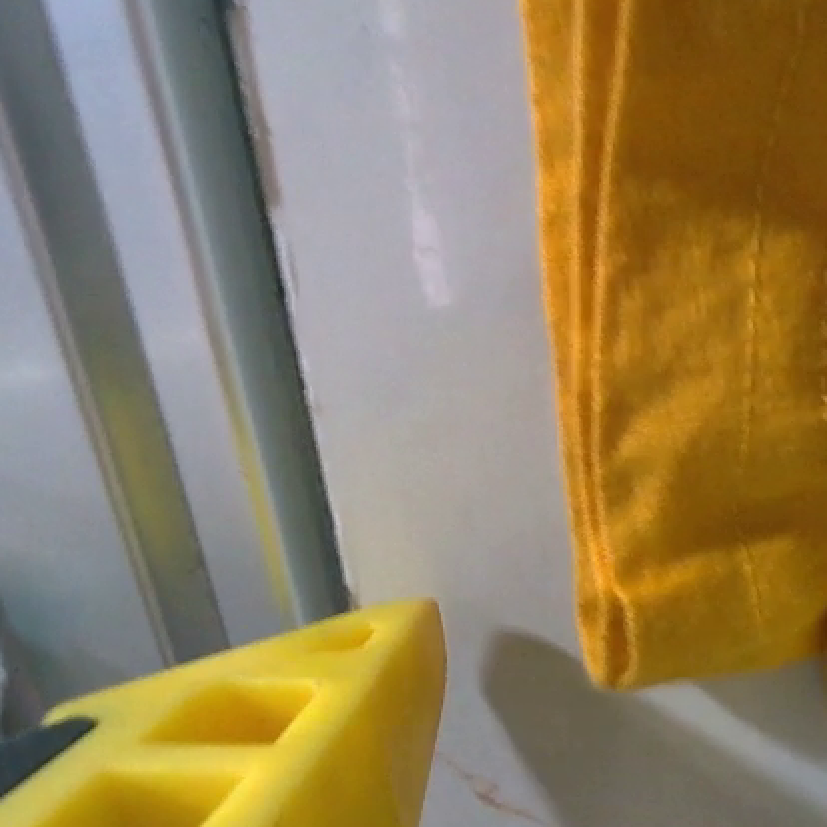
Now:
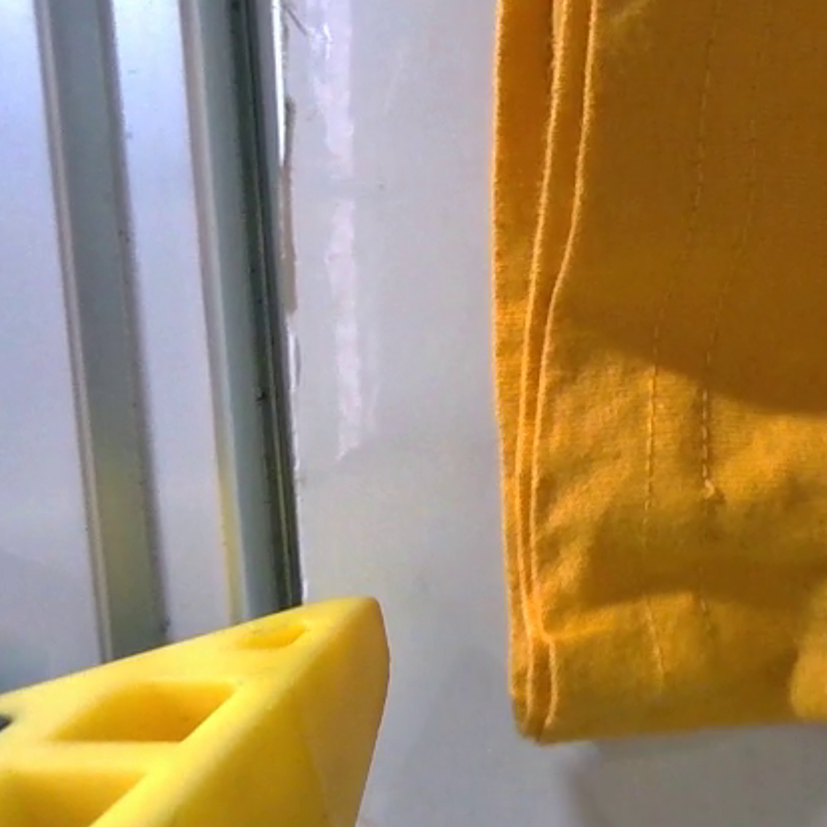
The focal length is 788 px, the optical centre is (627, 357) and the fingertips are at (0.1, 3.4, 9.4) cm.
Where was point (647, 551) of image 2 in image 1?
[745, 483]
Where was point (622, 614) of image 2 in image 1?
[712, 558]
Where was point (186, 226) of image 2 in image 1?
[133, 96]
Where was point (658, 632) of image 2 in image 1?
[755, 573]
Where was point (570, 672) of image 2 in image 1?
[651, 631]
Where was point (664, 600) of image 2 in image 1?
[762, 541]
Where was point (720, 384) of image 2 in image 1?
out of view
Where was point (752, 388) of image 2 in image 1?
out of view
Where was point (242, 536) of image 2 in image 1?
[265, 466]
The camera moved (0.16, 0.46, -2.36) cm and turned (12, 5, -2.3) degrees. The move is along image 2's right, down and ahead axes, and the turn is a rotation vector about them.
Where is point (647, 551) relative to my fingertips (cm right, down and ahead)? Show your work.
Match in image 1: (745, 483)
Lens distortion: small
Corrected for the turn = (745, 483) rotated by (-12, -5, 2.3) degrees = (671, 662)
Disparity in y = 662 − 551 = 111 px
Pixels from centre = 662 − 357 = 305 px
Depth = (focal length × move down − pixels from centre × move ahead) ÷ disparity = (788 × 0.46 − 305 × (-2.36)) ÷ 111 = (362.48 − (-719.8)) ÷ 111 = 1082.28 ÷ 111 = 9.8 cm
Right of the camera = (x − centre x) × depth ÷ focal length = (647 − 627) × 9.8 ÷ 788 = 0.2 cm
Down from the camera = (y − centre y) × depth ÷ focal length = (551 − 357) × 9.8 ÷ 788 = 2.4 cm
Offset = (right, down, depth) − fingertips = (0.2, 2.4, 9.8) − (0.1, 3.4, 9.4) = (0.1, -1.0, 0.4) cm
Between the fingers? maybe
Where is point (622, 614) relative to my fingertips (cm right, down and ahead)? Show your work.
Match in image 1: (712, 558)
Lens distortion: small
Corrected for the turn = (712, 558) rotated by (-12, -5, 2.3) degrees = (635, 747)
Disparity in y = 747 − 614 = 133 px
Pixels from centre = 747 − 357 = 390 px
Depth = (focal length × move down − pixels from centre × move ahead) ÷ disparity = (788 × 0.46 − 390 × (-2.36)) ÷ 133 = (362.48 − (-920.4)) ÷ 133 = 1282.88 ÷ 133 = 9.6 cm
Right of the camera = (x − centre x) × depth ÷ focal length = (622 − 627) × 9.6 ÷ 788 = -0.1 cm
Down from the camera = (y − centre y) × depth ÷ focal length = (614 − 357) × 9.6 ÷ 788 = 3.1 cm
Offset = (right, down, depth) − fingertips = (-0.1, 3.1, 9.6) − (0.1, 3.4, 9.4) = (-0.2, -0.3, 0.2) cm
Between the fingers? yes
